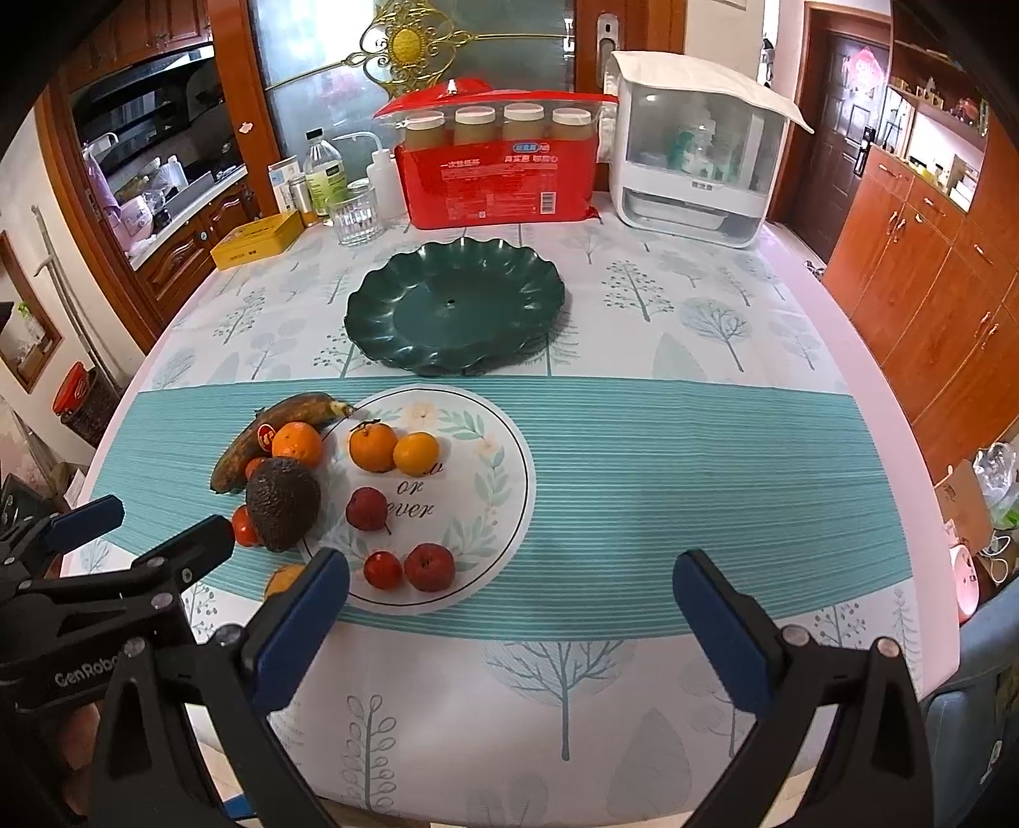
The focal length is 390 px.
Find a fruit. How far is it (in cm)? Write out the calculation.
Location: (376, 446)
Edges: (372, 421), (372, 472)
Size in the image = 472 - 421 = 51 px
Real size ≈ 4.0 cm
Distance from the camera = focal length * real size / size in the image = 390 * 4.0 / 51 = 30.6 cm
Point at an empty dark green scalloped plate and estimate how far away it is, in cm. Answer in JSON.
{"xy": [456, 313], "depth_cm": 40.6}
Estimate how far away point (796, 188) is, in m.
1.50
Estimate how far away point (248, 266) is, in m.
0.55
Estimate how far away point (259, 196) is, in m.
0.60
